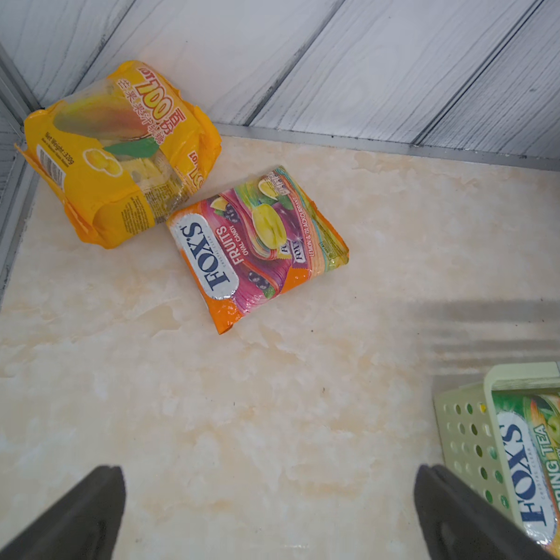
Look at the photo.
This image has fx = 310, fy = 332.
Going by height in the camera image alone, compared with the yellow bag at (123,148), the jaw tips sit lower.
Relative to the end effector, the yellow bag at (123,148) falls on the left.
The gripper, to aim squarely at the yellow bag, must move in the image up.
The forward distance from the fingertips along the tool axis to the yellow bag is 275 mm.
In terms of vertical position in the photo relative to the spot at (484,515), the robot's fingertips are further up.
